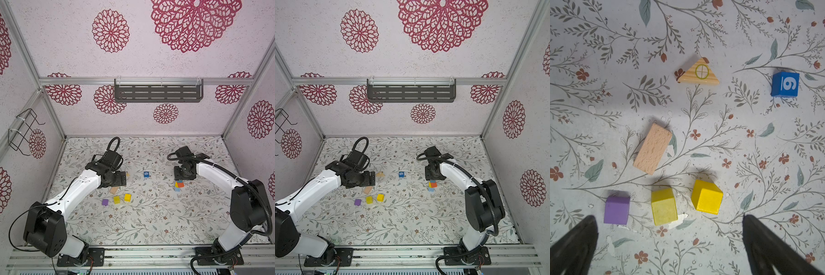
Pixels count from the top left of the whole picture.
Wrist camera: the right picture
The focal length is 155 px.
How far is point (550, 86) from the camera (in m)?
0.197
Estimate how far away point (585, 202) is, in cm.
21.3
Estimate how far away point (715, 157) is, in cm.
22.9
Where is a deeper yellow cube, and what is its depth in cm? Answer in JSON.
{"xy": [706, 197], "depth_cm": 20.0}
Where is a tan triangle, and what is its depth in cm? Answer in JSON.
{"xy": [699, 72], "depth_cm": 20.2}
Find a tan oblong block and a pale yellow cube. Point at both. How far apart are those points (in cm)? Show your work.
Tan oblong block: pixel (652, 148), depth ≈ 20.3 cm
Pale yellow cube: pixel (664, 206), depth ≈ 19.5 cm
Offset across the image ≈ 7.0 cm
Depth offset = 20.3 - 19.5 = 0.8 cm
Total distance = sqrt(offset across the image^2 + depth offset^2) = sqrt(7.0^2 + 0.8^2) = 7.0 cm
